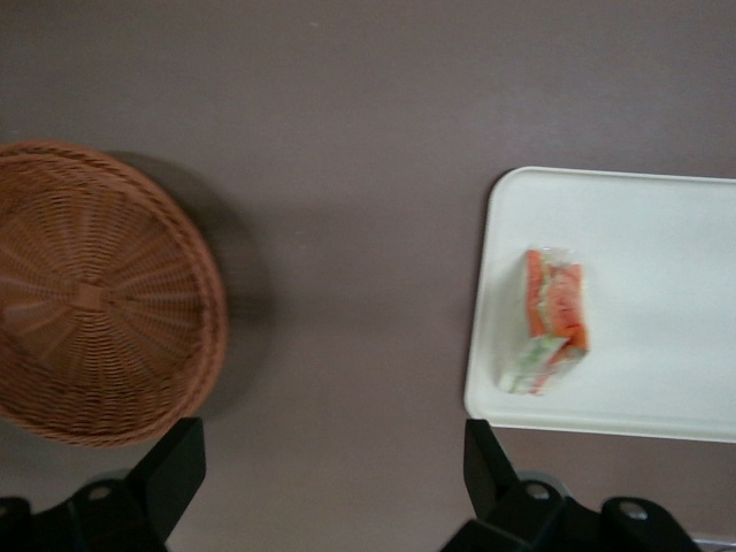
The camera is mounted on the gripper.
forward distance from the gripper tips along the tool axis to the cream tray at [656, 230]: 26 cm
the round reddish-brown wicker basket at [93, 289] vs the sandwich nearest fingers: The sandwich
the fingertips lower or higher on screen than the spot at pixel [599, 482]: Higher
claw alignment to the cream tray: Right by 28 cm / up by 6 cm
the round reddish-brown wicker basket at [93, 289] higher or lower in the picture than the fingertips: Higher
